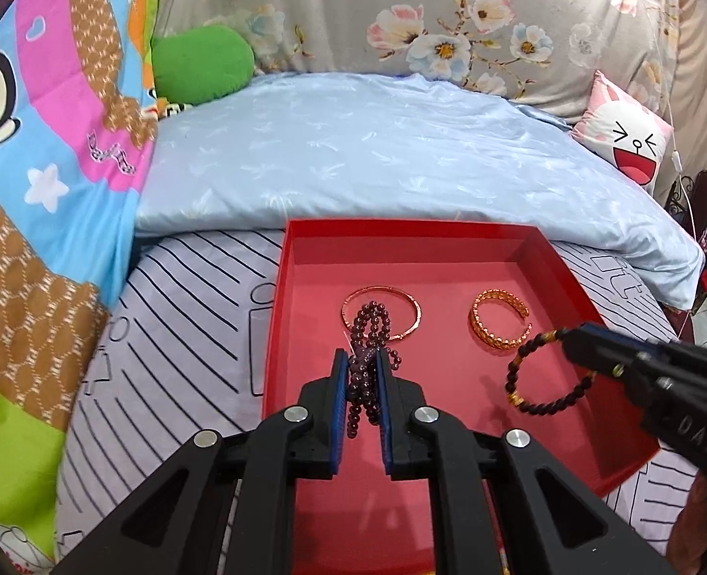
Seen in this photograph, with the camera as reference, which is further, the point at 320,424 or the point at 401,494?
the point at 401,494

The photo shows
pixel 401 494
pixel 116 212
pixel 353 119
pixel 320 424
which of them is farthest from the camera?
pixel 353 119

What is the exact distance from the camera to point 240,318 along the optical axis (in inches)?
8.83

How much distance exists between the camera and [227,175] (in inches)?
11.95

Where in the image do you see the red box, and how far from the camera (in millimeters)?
(569, 275), 209 millimeters

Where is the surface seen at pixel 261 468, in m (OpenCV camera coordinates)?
(-0.022, 0.042, 0.058)

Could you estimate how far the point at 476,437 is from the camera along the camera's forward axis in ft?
0.237

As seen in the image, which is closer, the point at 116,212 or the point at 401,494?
the point at 401,494

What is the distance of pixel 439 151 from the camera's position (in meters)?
0.399

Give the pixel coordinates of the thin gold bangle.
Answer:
[418,313]

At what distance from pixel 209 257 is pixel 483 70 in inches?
41.56

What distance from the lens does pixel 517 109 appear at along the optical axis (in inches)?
31.50

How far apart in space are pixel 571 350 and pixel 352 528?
0.152 meters

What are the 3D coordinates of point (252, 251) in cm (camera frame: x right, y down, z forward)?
(-9.9, -3.5, 27.8)

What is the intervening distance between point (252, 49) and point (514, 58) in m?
0.886

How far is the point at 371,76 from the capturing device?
29.98 inches

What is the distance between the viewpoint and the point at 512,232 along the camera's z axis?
25.6 centimetres

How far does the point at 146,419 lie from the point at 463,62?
1158 mm

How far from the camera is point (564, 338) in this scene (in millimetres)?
128
